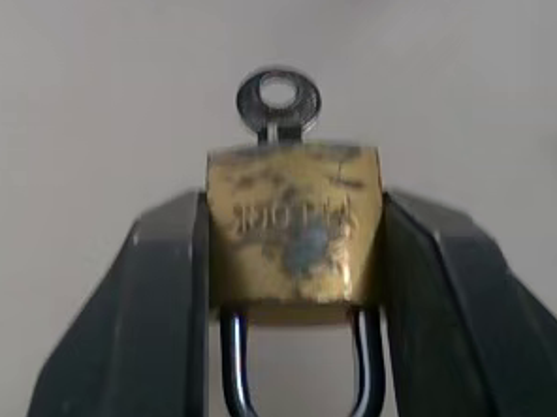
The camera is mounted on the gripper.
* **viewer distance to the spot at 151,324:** 2.7 inches
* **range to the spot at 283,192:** 3.6 inches
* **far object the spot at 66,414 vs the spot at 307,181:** The spot at 307,181
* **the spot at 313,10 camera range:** 7.6 inches
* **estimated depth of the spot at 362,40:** 7.3 inches
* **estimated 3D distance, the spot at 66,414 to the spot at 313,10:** 5.9 inches
